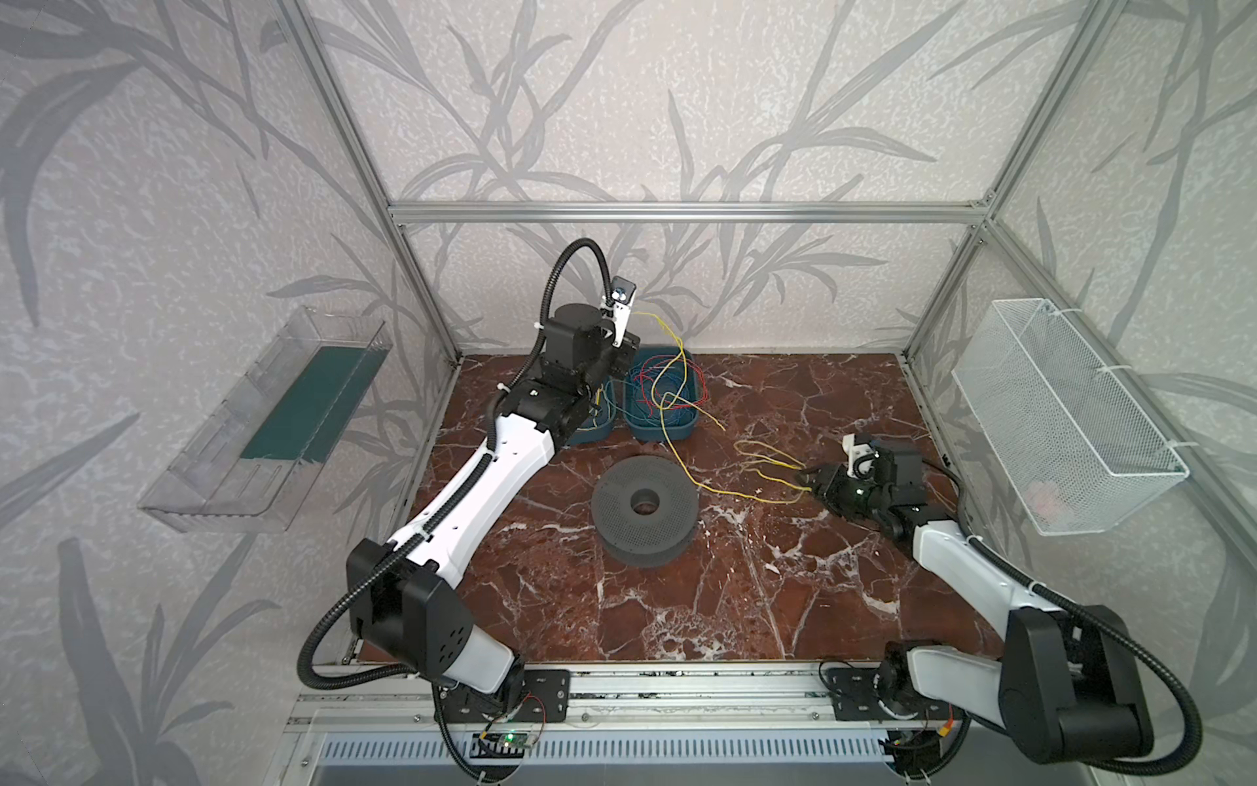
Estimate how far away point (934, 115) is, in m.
0.853
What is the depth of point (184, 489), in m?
0.579
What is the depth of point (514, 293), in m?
1.145
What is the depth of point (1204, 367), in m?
0.610
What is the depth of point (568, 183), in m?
0.945
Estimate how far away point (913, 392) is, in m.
1.183
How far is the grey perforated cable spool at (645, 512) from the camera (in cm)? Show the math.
Opposite edges: (593, 512), (697, 512)
Real size ≈ 19.1 cm
Apparent size = 697 − 593 = 104 px
Focal length ≈ 480 px
Distance = focal length × real size ÷ apparent size = 480 × 19.1 ÷ 104 = 88.2 cm
